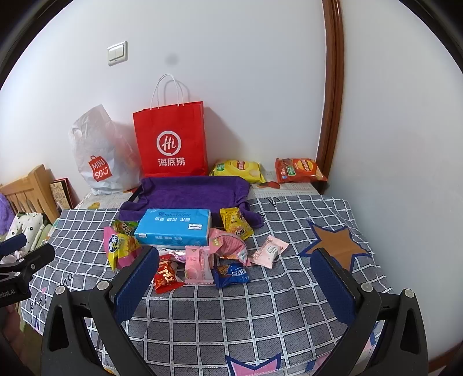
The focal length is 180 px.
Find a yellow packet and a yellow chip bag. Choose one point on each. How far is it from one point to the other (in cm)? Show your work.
Yellow packet: at (236, 222), depth ≈ 35.9 cm
Yellow chip bag: at (238, 169), depth ≈ 61.1 cm
Difference across the image ≈ 14.7 cm
Depth difference = 61.1 − 35.9 = 25.2 cm
Straight-line distance = √(difference across the image² + depth difference²) = √(14.7² + 25.2²) = 29.2 cm
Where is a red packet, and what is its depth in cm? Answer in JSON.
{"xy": [166, 273], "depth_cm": 27.2}
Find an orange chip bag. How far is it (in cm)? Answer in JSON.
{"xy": [299, 171], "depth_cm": 62.5}
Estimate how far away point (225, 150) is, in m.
0.66
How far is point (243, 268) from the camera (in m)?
0.31
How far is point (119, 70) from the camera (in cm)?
42.2
